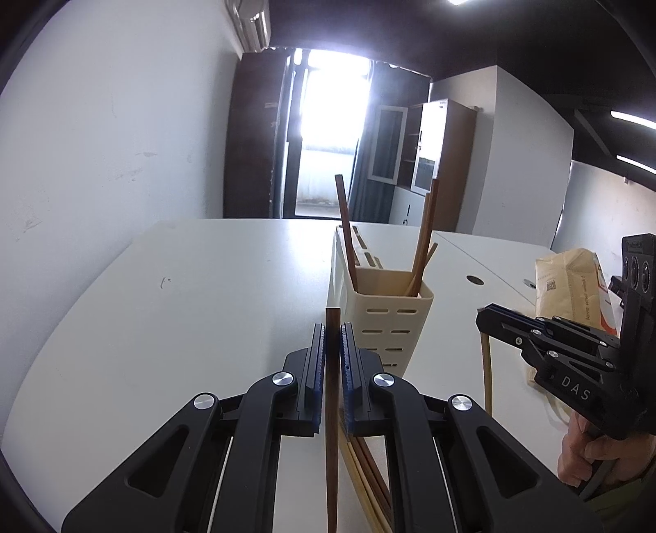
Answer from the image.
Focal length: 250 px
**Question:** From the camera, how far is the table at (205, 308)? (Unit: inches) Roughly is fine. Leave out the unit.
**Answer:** 15

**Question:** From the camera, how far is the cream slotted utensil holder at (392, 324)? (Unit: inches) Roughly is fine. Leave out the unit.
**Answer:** 8

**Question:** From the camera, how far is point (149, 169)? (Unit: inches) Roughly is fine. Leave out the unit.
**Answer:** 27

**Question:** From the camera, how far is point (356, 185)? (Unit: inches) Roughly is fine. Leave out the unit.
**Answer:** 112

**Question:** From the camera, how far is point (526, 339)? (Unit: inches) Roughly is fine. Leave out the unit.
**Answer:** 4

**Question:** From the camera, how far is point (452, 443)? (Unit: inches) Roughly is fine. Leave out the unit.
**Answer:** 2

